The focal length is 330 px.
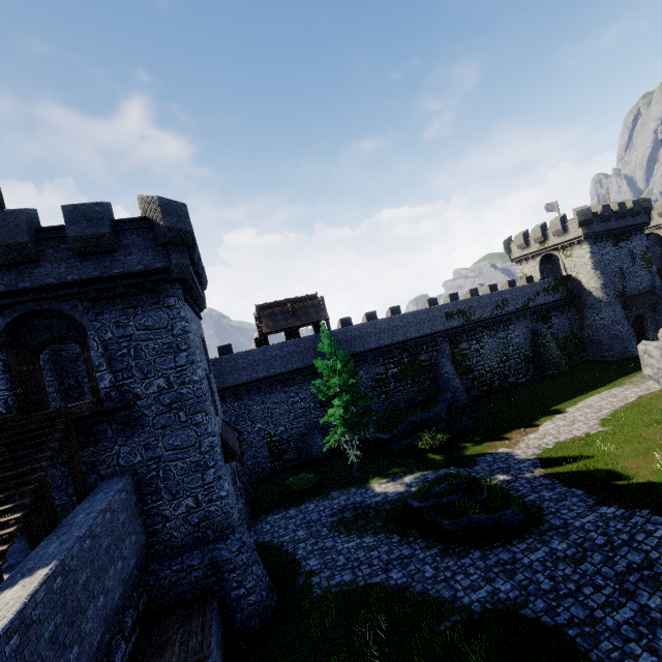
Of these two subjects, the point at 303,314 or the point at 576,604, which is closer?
the point at 576,604

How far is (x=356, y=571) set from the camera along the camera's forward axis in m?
13.9

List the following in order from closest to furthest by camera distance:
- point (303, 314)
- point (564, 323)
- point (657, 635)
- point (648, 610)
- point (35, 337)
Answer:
1. point (657, 635)
2. point (648, 610)
3. point (35, 337)
4. point (303, 314)
5. point (564, 323)

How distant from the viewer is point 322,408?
29703 millimetres

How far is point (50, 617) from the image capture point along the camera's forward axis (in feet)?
21.3

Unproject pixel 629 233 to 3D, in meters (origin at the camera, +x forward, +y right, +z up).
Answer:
(38.69, 34.88, 11.42)

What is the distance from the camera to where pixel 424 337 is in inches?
1293

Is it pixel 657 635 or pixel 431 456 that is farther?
pixel 431 456

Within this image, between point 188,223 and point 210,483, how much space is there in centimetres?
1084

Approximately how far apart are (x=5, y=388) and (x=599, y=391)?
124ft

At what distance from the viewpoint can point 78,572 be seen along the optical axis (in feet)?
25.3

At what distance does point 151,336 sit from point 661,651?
60.1 ft

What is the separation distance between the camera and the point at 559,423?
2355cm

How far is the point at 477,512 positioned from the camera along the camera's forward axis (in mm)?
14414

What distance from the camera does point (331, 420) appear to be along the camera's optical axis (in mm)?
20750

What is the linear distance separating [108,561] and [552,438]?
24.2m

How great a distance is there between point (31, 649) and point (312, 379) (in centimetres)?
2411

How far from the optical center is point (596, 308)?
3700 centimetres

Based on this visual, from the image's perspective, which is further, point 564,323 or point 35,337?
point 564,323

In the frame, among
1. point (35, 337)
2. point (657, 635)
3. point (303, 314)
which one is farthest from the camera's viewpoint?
point (303, 314)

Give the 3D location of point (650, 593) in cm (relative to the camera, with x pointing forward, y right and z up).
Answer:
(980, 945, -777)

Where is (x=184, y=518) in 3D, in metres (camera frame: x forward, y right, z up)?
(13.27, -5.87, -7.53)

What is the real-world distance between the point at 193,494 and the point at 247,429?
14433mm
